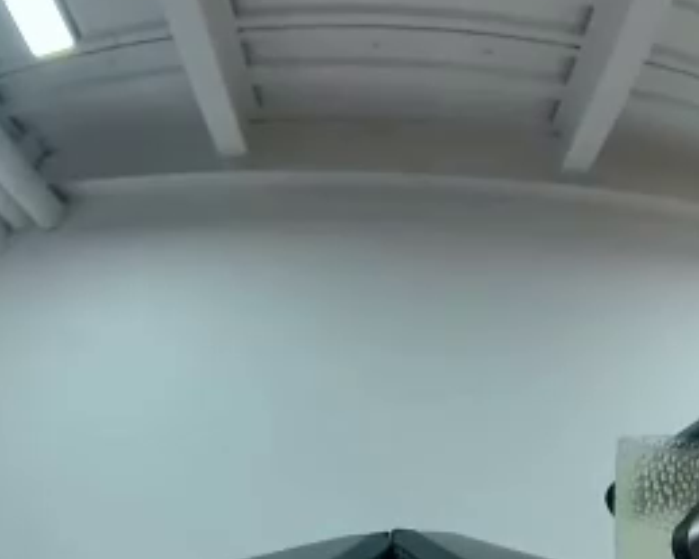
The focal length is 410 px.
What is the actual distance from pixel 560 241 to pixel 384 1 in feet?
3.847

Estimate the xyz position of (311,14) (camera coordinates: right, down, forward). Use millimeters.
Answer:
(-158, -983, 1387)

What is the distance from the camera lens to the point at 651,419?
113.3cm

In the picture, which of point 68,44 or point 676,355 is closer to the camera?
point 68,44

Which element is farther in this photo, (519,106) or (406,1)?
(519,106)

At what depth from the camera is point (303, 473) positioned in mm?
1223

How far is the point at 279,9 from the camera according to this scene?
1.377 meters

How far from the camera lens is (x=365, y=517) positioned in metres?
1.126

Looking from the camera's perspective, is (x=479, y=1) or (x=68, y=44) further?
(x=479, y=1)

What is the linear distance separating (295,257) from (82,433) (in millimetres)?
1093

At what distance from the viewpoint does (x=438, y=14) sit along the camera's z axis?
1.326m

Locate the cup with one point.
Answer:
[670,476]

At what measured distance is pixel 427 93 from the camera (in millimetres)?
1598

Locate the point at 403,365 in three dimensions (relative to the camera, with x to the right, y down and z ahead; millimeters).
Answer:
(186, 303, 1382)

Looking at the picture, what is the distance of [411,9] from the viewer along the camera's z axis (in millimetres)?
1326

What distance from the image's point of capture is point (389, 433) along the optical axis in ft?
4.136

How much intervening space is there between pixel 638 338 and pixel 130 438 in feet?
6.366

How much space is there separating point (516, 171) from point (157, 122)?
1.677 meters
